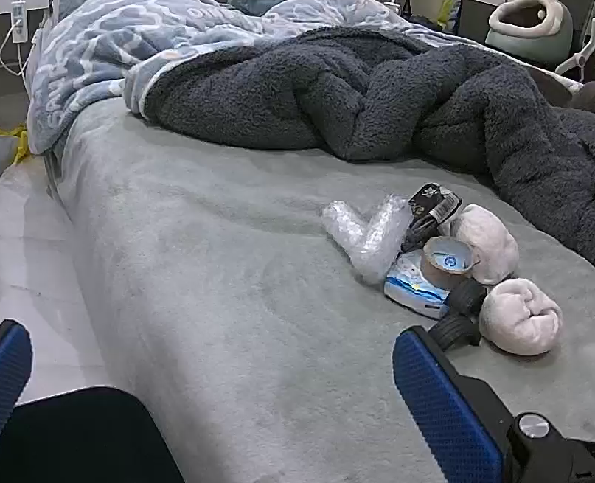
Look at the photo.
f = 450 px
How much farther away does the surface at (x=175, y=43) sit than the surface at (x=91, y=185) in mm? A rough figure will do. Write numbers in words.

One hundred fifty-seven millimetres

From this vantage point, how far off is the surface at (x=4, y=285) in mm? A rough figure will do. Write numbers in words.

Eight hundred seventy-four millimetres

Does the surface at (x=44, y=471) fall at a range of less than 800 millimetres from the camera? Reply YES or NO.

YES

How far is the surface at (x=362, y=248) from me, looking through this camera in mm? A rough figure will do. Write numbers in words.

Three hundred forty-nine millimetres

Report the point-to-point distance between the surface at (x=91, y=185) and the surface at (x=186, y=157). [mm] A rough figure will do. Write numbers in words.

One hundred fifty-four millimetres

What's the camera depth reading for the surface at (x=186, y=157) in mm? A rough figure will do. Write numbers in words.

Five hundred forty millimetres

